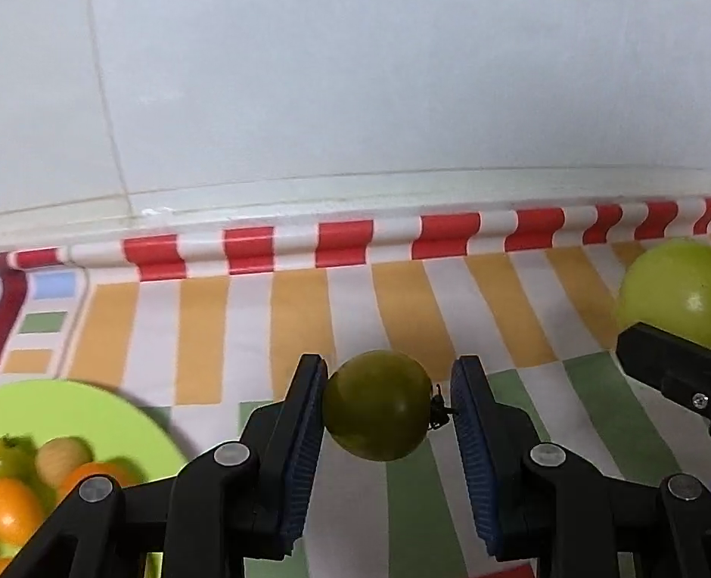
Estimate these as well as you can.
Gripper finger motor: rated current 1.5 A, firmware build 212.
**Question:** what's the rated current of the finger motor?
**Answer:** 1.5 A

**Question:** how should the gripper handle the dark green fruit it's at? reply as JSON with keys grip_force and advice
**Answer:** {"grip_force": "low", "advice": "close slowly around the middle and stop at light contact so the skin isn't bruised"}

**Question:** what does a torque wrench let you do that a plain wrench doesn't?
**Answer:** It lets you tighten a fastener to a set torque.

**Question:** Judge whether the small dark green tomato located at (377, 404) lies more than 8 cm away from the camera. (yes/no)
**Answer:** yes

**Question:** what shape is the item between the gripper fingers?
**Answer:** Round, roughly a sphere

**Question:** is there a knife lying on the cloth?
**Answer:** No, there's no knife on the cloth.

